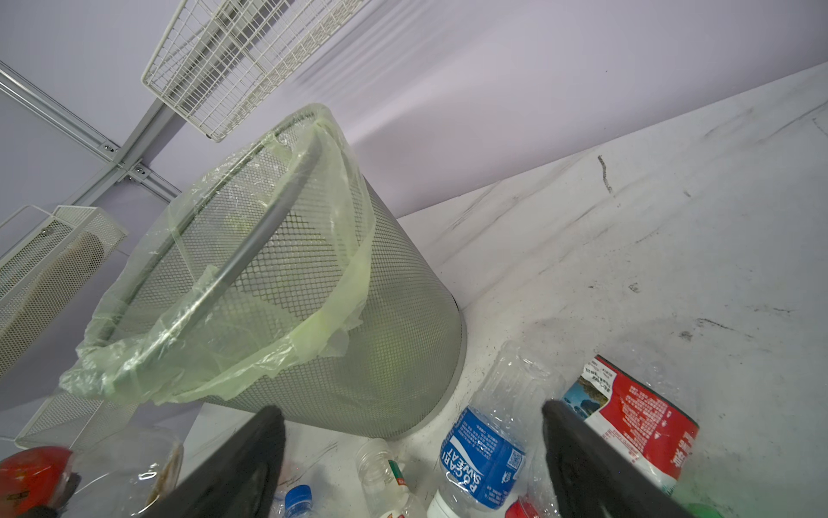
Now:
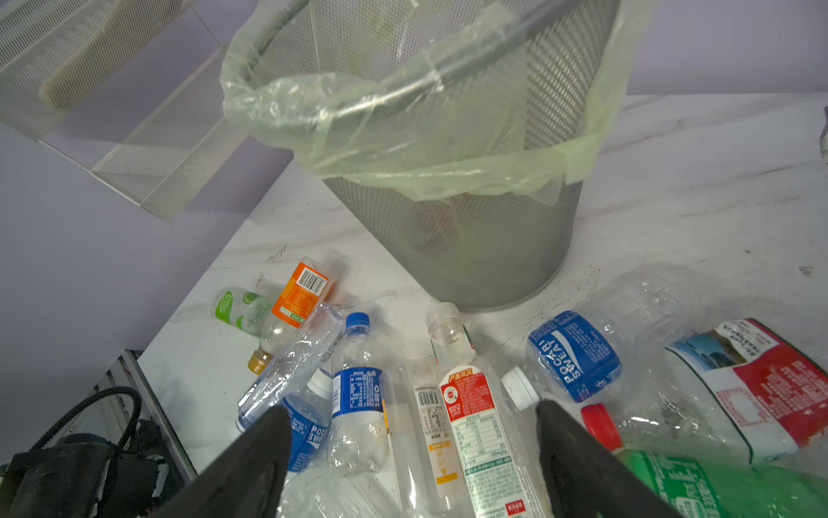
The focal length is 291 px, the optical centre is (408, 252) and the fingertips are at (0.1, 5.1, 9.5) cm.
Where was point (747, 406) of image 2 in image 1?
[621, 447]
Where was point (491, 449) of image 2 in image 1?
out of view
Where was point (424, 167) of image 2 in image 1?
[212, 378]
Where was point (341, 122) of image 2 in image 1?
[120, 382]
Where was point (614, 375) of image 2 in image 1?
[513, 462]
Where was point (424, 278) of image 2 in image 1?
[343, 427]
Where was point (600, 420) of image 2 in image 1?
[523, 513]
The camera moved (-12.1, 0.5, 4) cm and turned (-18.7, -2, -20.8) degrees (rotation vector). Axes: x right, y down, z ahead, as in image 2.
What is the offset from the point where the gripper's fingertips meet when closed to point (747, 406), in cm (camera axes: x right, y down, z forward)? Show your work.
In image 1: (621, 447)
Lens distortion: small
Without the rotation = (621, 447) rotated by (18.7, 2, 20.8) degrees = (543, 386)
Parallax in x = 543 - 747 = -204 px
Pixels from centre = 543 - 408 = 135 px
Depth = (focal length × move right - pixels from centre × move ahead) / parallax = (291 × (-12.1) - 135 × 4) / (-204) = (-3521.1 - 540) / (-204) = -4061.1 / (-204) = 19.9 cm
Right of the camera ≈ 23.2 cm
Down from the camera ≈ 9.8 cm
From the fingertips = (right, down, depth) - fingertips = (23.2, 9.8, 19.9) - (0.1, 5.1, 9.5) = (23.1, 4.7, 10.4) cm
If I closed now, would that point be between the fingertips? no
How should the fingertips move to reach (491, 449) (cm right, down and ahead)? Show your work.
In image 1: out of view, so can't triangulate
Estimated depth ≈ 22.5 cm
Right of the camera ≈ 6.4 cm
Down from the camera ≈ 14.2 cm
From the fingertips = (right, down, depth) - fingertips = (6.4, 14.2, 22.5) - (0.1, 5.1, 9.5) = (6.3, 9.1, 13.0) cm
If I closed now, would that point be between the fingertips? no
